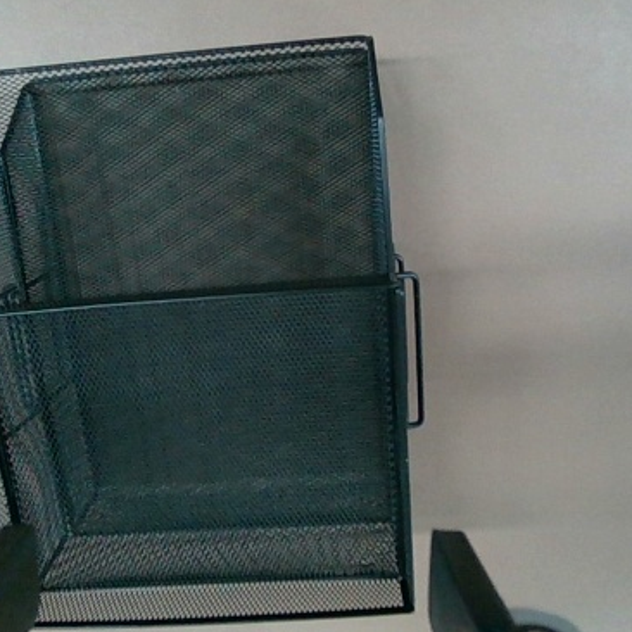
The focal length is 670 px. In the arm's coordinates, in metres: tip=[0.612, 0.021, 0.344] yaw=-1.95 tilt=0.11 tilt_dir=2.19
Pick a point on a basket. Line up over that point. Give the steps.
Basket: at (178, 342)
Going straight down, the gripper lands at: (292, 286)
Offset right in the image: about -0.088 m
Offset up in the image: about -0.042 m
Image right, in the arm's axes = (cos(yaw), sin(yaw)) = (cos(-1.95), sin(-1.95)) = (-0.370, -0.929)
Image up, in the arm's axes = (-sin(yaw), cos(yaw)) = (0.929, -0.370)
Move = offset right * image right + offset up * image up = -0.088 * (-0.370, -0.929) + (-0.042) * (0.929, -0.370) = (-0.006, 0.097) m
Goal = tip + move = (0.612, 0.021) + (-0.006, 0.097) = (0.606, 0.118) m
Distance to move = sqrt((-0.006)^2 + 0.097^2) = 0.097 m
Lined up already (within 0.02 m)? 0.097 >= 0.02, so no
